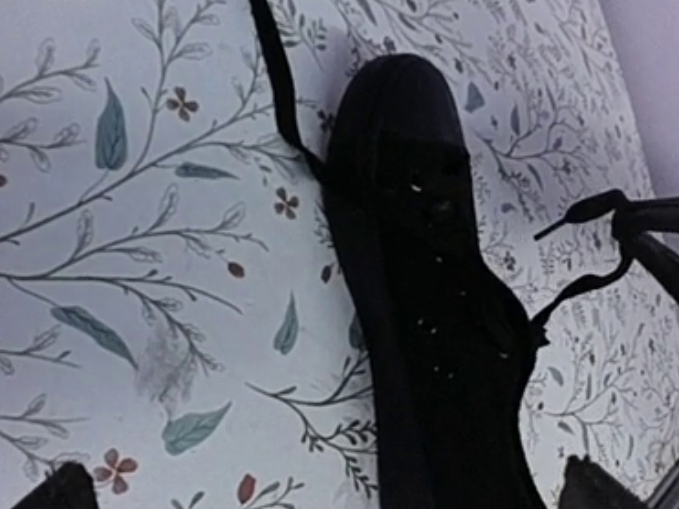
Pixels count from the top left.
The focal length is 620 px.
Quick one, camera's view: which side of the shoe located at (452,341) is farther from the gripper, right or left?
Right
Looking at a transparency of this image from its reverse side, is the shoe to the right or left?
Left
